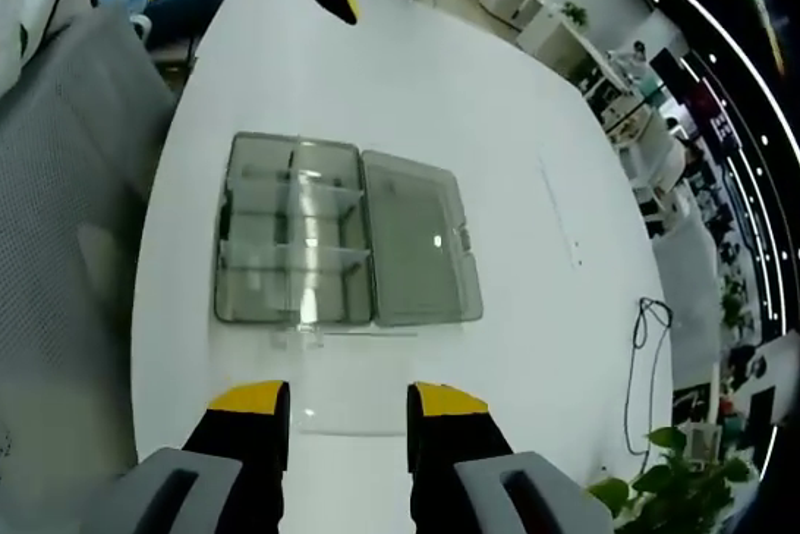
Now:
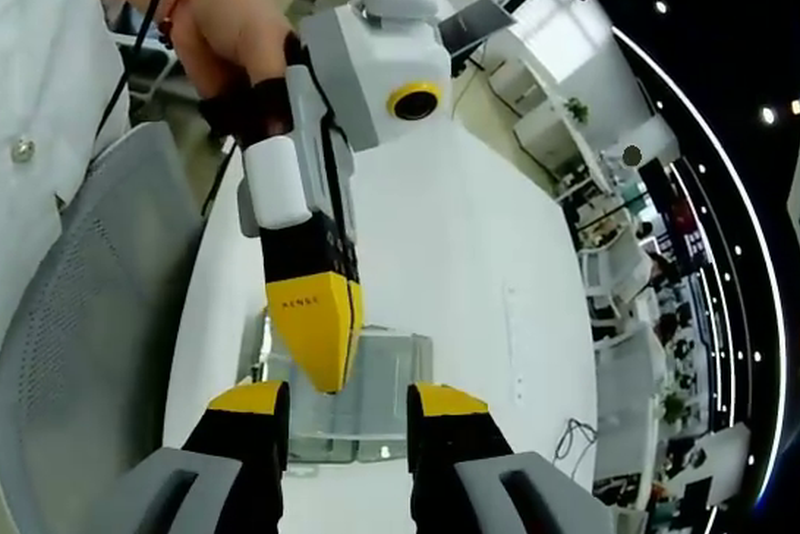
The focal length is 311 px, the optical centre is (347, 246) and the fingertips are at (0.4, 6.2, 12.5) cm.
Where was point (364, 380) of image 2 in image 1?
[373, 220]
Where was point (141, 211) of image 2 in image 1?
[101, 82]
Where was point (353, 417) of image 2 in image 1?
[369, 266]
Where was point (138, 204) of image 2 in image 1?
[100, 78]
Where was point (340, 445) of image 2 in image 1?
[355, 300]
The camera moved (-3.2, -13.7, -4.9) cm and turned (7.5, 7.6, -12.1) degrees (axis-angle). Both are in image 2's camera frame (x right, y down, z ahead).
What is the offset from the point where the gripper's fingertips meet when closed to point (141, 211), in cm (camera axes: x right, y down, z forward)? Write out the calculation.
Same point in image 1: (101, 82)
Lens distortion: too large to triangulate
Estimated depth ≈ 22.6 cm
Right of the camera ≈ -18.0 cm
Down from the camera ≈ -3.0 cm
From the fingertips = (right, down, depth) − fingertips = (-18.0, -3.0, 22.6) − (0.4, 6.2, 12.5) = (-18.4, -9.2, 10.1) cm
Between the fingers? no
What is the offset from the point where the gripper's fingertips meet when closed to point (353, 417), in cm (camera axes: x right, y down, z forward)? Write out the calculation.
Same point in image 1: (369, 266)
Lens distortion: too large to triangulate
Estimated depth ≈ 29.9 cm
Right of the camera ≈ 0.6 cm
Down from the camera ≈ 18.4 cm
From the fingertips = (right, down, depth) − fingertips = (0.6, 18.4, 29.9) − (0.4, 6.2, 12.5) = (0.2, 12.2, 17.4) cm
Between the fingers? no
